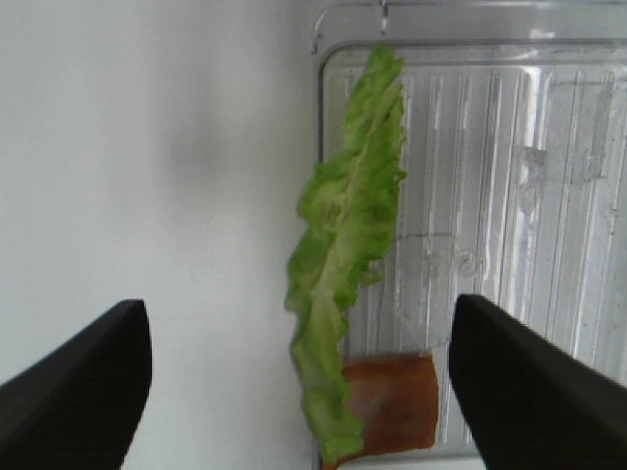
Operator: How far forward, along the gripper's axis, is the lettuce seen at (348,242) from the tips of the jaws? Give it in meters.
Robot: About 0.072 meters.
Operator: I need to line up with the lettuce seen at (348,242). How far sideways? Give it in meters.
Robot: 0.020 meters right.
